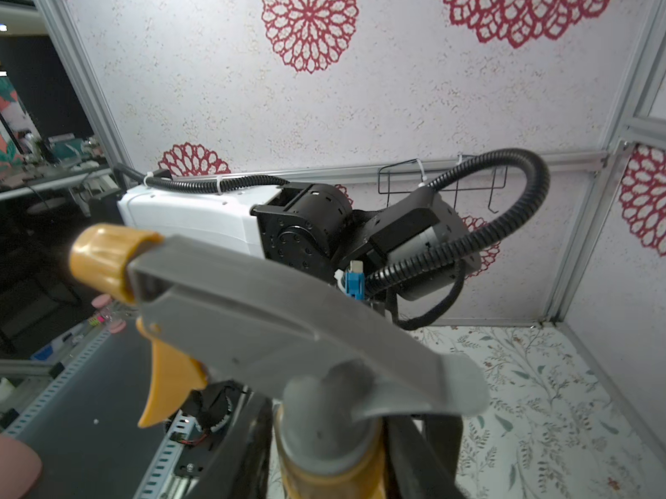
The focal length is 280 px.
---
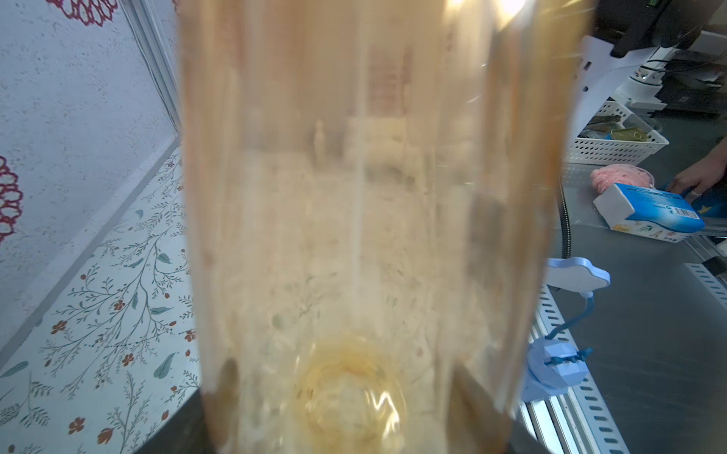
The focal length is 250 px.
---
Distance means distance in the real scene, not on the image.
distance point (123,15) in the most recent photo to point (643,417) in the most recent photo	106.7 cm
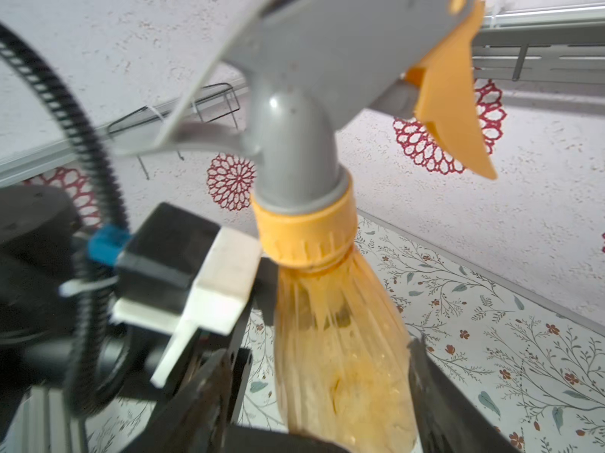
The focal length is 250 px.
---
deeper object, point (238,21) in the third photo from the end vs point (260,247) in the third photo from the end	Point (238,21) in the third photo from the end
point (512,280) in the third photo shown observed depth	51.2 cm
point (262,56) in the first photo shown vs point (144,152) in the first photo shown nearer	Point (262,56) in the first photo shown
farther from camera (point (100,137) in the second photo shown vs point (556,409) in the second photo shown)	Point (100,137) in the second photo shown
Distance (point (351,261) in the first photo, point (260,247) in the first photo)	8.3 cm
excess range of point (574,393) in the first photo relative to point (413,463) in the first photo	49.9 cm
